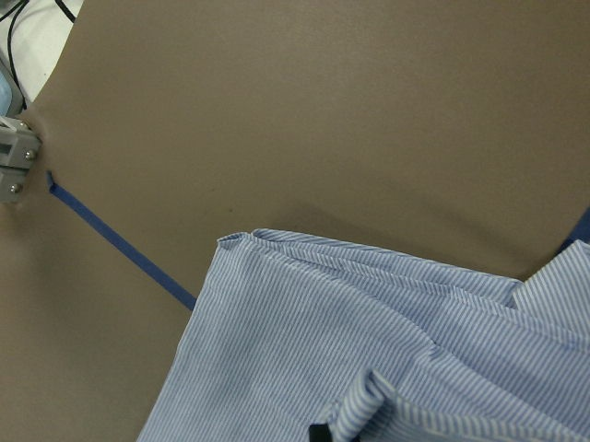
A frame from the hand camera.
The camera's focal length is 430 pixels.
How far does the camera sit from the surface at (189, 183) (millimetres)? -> about 315 millimetres
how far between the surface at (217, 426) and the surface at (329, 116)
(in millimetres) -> about 224 millimetres
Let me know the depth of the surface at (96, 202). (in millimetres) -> about 347 millimetres
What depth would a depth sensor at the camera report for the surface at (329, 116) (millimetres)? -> about 276 millimetres
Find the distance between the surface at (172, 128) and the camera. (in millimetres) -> about 321 millimetres
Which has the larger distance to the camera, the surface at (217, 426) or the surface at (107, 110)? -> the surface at (107, 110)
